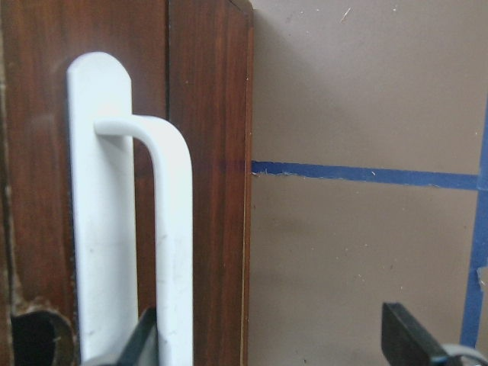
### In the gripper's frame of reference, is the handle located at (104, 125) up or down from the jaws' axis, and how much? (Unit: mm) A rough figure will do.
up 82 mm

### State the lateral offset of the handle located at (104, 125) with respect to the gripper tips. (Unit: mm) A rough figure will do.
left 60 mm

